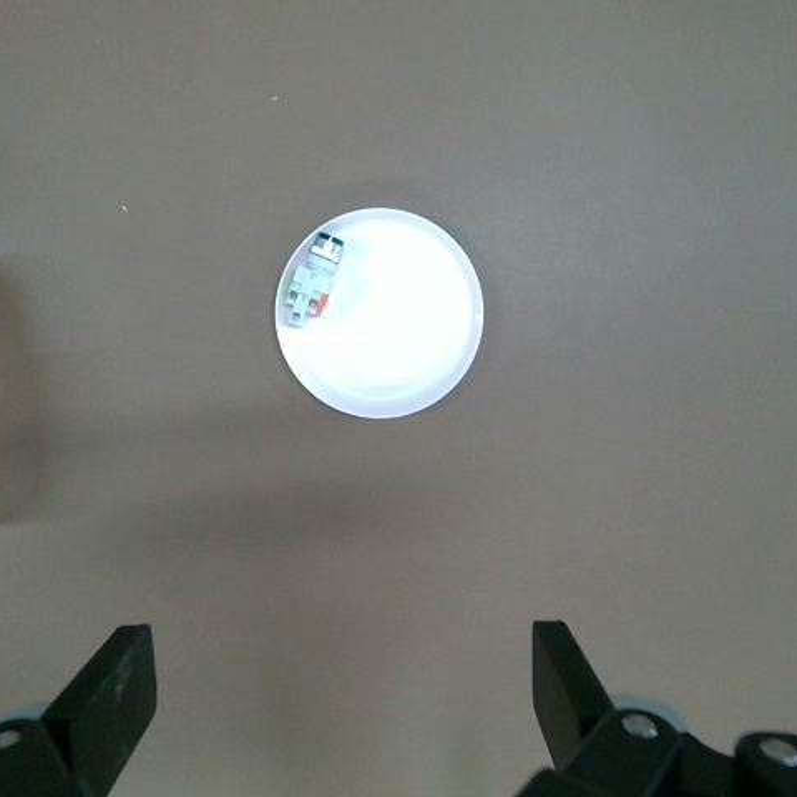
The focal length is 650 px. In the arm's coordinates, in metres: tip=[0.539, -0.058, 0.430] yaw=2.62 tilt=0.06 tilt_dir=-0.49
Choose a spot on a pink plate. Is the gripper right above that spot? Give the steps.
Pink plate: at (399, 357)
Where the gripper would land: (395, 411)
Error right in the picture ≈ 0.004 m
Error up in the picture ≈ 0.049 m
Picture right, in the arm's axes = (cos(yaw), sin(yaw)) = (cos(2.62), sin(2.62)) = (-0.867, 0.498)
Picture up, in the arm's axes = (-sin(yaw), cos(yaw)) = (-0.498, -0.867)
Move = error right × picture right + error up × picture up = 0.004 × (-0.867, 0.498) + 0.049 × (-0.498, -0.867) = (-0.028, -0.040) m
New position = tip + move = (0.539, -0.058) + (-0.028, -0.040) = (0.511, -0.098) m
Length of the move = √((-0.028)² + (-0.040)²) = 0.049 m
Lined up (within 0.02 m)? 0.049 ≥ 0.02, so no
